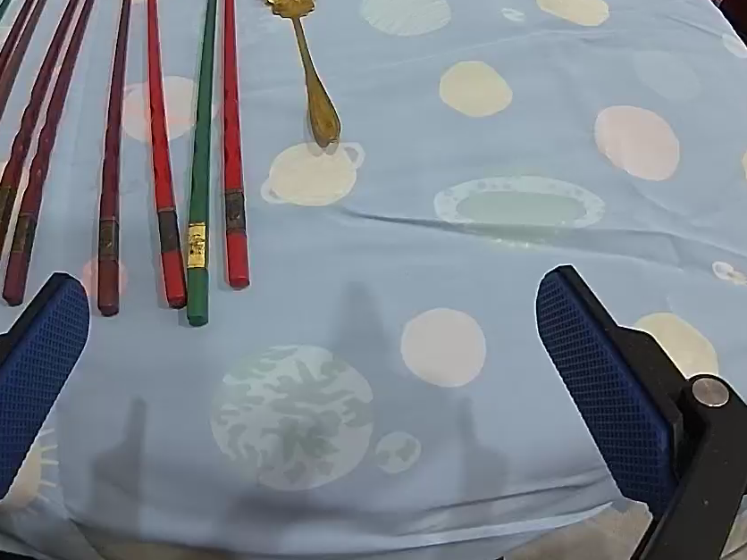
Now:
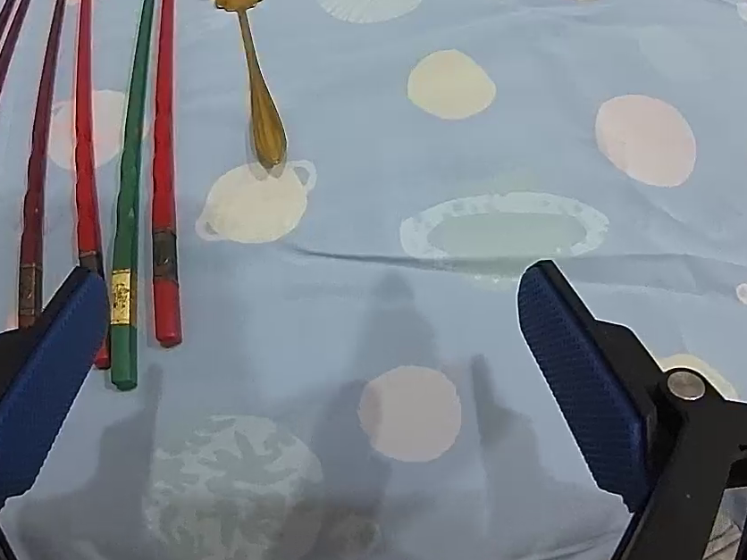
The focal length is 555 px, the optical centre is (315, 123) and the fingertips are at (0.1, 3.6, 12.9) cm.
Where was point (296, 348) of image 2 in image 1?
[347, 292]
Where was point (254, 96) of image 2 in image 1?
[309, 90]
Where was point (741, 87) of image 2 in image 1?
[722, 104]
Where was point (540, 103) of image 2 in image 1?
[549, 107]
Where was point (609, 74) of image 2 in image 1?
[608, 88]
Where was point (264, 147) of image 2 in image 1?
[320, 130]
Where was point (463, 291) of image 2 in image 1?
[486, 252]
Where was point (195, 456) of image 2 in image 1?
[260, 381]
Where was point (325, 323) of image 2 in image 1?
[372, 272]
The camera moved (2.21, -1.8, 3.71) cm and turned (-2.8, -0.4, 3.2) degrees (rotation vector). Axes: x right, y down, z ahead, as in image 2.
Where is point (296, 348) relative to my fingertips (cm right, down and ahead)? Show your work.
Same point in image 1: (347, 292)
Lens distortion: too large to triangulate
Estimated depth ≈ 15.7 cm
Right of the camera ≈ -0.6 cm
Down from the camera ≈ 6.8 cm
From the fingertips = (right, down, depth) − fingertips = (-0.6, 6.8, 15.7) − (0.1, 3.6, 12.9) = (-0.7, 3.2, 2.8) cm
Would closing now pinch that exact spot? no
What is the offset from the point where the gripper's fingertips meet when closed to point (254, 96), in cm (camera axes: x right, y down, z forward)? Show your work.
Same point in image 1: (309, 90)
Lens distortion: small
Without the rotation = (309, 90) rotated by (2.8, 0.4, -3.2) degrees = (310, 63)
Disparity in x = 310 − 254 = 56 px
Pixels from centre = 310 − 315 = -5 px
Depth = (focal length × move right − pixels from centre × move ahead) / disparity = (555 × 2.21 − (-5) × 3.71) / 56 = (1226.55 − (-18.55)) / 56 = 1245.1 / 56 = 22.2 cm
Right of the camera = (x − centre x) × depth / focal length = (254 − 315) × 22.2 / 555 = -2.4 cm
Down from the camera = (y − centre y) × depth / focal length = (96 − 123) × 22.2 / 555 = -1.1 cm
From the fingertips = (right, down, depth) − fingertips = (-2.4, -1.1, 22.2) − (0.1, 3.6, 12.9) = (-2.5, -4.7, 9.3) cm
Would closing now pinch that exact spot? no
